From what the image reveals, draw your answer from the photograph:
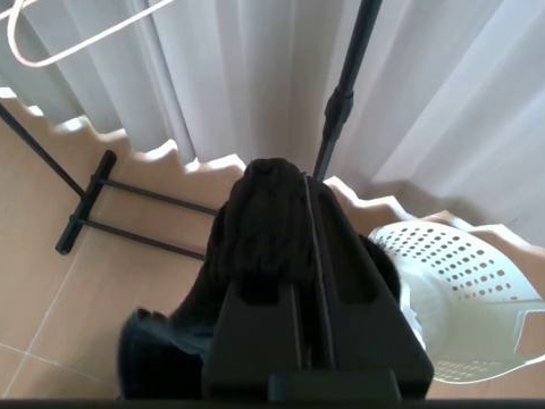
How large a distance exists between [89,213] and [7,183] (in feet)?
1.135

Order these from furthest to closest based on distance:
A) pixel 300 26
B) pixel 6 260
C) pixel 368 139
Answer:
pixel 6 260, pixel 368 139, pixel 300 26

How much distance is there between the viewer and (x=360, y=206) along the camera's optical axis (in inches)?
53.34

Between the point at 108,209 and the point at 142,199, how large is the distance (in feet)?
0.407

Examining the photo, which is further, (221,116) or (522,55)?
(221,116)

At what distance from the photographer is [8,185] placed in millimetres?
1344

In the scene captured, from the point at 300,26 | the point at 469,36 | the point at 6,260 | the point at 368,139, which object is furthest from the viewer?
the point at 6,260

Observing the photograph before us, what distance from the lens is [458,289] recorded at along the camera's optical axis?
3.779 feet

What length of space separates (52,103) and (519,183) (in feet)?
5.018

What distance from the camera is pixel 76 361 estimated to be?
111.8cm

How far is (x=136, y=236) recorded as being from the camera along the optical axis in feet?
4.159

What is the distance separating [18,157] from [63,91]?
0.349m

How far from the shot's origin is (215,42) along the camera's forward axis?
2.822 ft

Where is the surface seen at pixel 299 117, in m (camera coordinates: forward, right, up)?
(1.051, 0.076, 0.245)

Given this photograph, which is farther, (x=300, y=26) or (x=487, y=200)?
(x=487, y=200)

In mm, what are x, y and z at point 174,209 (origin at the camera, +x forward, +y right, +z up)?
(1331, -352, -18)

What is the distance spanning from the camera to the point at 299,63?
2.869 ft

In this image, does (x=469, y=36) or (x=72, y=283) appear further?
(x=72, y=283)

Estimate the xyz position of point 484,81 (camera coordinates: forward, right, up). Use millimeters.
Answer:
(740, 421, 245)

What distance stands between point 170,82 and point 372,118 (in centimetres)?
53.8

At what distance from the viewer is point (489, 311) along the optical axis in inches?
40.24

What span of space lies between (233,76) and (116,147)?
0.717m

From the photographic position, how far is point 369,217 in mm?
1344
